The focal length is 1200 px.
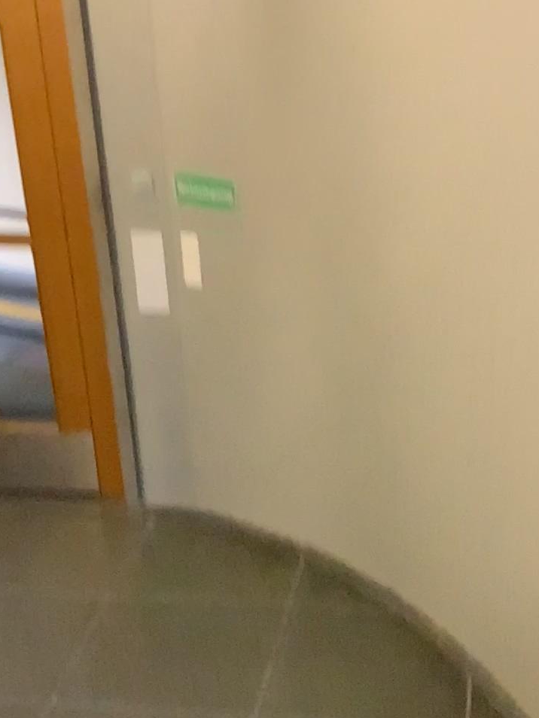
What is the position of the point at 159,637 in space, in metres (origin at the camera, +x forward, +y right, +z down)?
(4.53, -0.42, 1.06)

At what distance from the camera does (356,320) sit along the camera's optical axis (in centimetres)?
431

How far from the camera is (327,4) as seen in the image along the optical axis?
4.01m

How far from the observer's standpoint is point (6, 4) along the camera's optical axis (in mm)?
4799

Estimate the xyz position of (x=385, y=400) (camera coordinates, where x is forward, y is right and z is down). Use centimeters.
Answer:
(431, 41, 15)

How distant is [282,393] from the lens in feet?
15.6

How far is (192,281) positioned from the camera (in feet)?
16.0

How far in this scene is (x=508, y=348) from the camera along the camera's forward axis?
140 inches

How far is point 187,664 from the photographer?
4354mm

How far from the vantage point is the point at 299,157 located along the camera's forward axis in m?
4.32

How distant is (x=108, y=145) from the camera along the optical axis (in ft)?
15.7

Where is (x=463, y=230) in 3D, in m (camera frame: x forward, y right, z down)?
(3.67, 0.59, -0.39)
